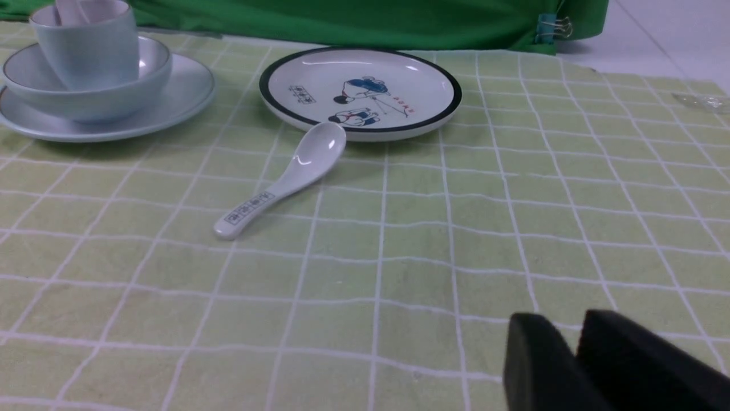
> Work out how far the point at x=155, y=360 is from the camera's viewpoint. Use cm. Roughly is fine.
26 centimeters.
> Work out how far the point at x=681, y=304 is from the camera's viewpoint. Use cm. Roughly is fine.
32 centimeters.
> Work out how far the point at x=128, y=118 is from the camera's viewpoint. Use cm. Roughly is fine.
43 centimeters.
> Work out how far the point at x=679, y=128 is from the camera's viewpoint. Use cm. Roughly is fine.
52 centimeters.
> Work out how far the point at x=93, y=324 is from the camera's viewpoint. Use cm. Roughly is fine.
27 centimeters.
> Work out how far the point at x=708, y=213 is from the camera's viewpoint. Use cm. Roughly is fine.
40 centimeters.
